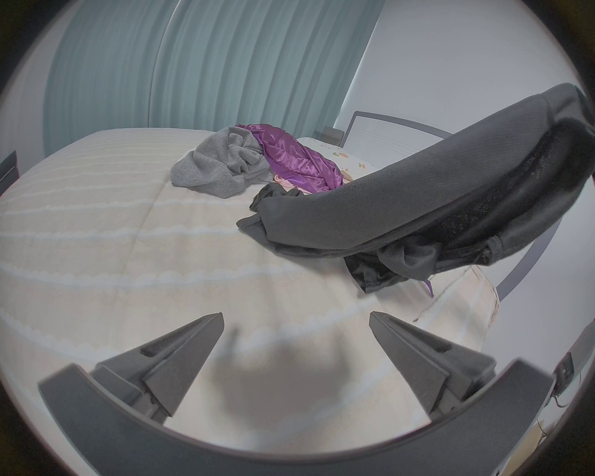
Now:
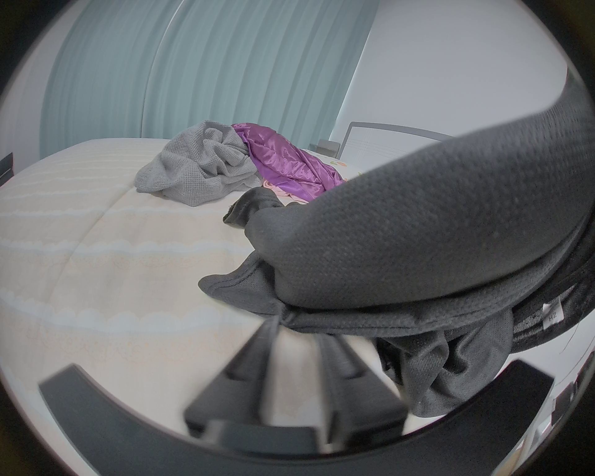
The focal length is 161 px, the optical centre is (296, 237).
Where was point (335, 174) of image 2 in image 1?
[335, 169]
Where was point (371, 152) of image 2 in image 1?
[373, 142]
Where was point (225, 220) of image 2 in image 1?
[251, 209]
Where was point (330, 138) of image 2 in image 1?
[334, 126]
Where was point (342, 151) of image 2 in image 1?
[346, 138]
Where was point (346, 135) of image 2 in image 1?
[350, 124]
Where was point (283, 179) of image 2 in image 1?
[291, 173]
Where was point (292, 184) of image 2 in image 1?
[298, 178]
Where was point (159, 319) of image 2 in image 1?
[222, 271]
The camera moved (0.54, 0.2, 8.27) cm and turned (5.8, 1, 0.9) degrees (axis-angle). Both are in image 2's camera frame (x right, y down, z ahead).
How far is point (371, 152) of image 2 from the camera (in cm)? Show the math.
In image 1: (373, 142)
Lens distortion: too large to triangulate
Depth by eye ≈ 92.7 cm
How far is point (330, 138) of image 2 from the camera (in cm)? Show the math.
In image 1: (334, 126)
Lens distortion: too large to triangulate
Depth by eye ≈ 141.7 cm
